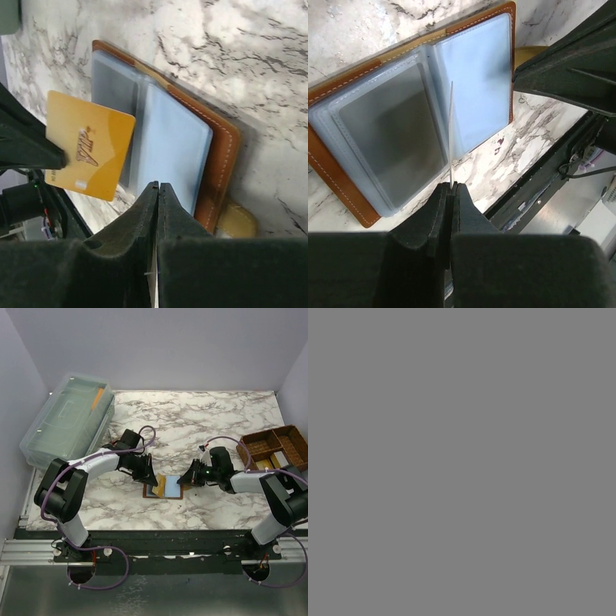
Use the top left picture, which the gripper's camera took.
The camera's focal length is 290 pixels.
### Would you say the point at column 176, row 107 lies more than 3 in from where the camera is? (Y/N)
Y

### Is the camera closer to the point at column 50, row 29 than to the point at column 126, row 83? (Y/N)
N

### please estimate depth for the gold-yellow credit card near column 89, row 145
about 7.8 in

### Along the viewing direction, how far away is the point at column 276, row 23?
about 4.3 in

